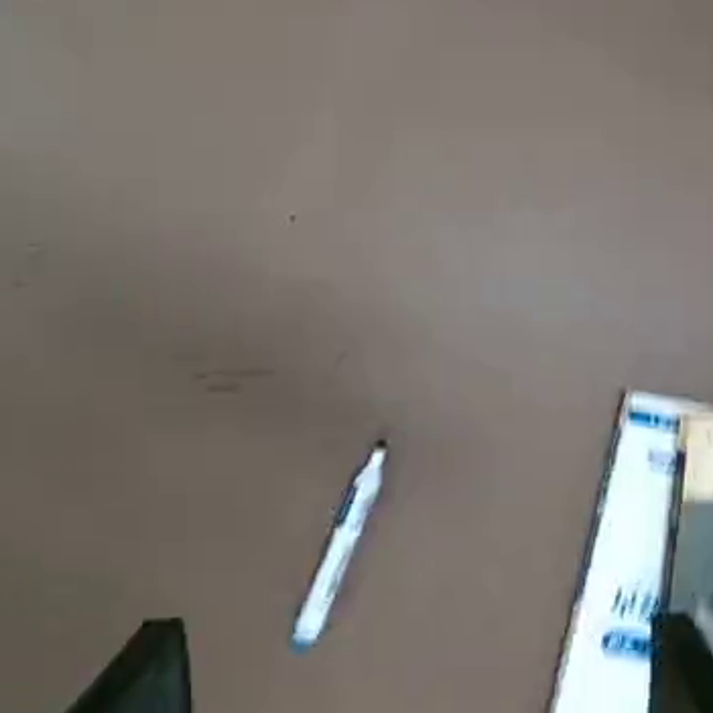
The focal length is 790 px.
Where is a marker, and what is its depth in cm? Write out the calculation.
Location: (366, 484)
Edges: (297, 651), (383, 442)
Span in the image = sqrt((383 - 297)**2 + (651 - 442)**2) = 226 px
Real span ~ 14.1 cm
Depth = focal length * real span / span in the image = 790 * 14.1 / 226 = 49.3 cm
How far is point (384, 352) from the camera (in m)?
0.482
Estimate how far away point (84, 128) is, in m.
0.461
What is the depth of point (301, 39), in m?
0.468
